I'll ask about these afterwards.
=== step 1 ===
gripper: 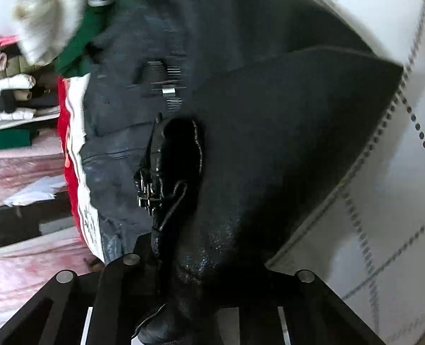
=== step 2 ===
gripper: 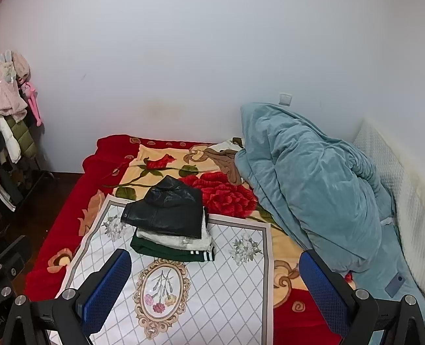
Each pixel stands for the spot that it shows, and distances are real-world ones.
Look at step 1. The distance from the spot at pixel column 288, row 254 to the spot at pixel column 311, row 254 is 1.7 centimeters.
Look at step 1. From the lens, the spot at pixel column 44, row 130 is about 142.3 centimeters away.
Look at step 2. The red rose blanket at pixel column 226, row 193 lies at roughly 117.6 centimeters from the camera.
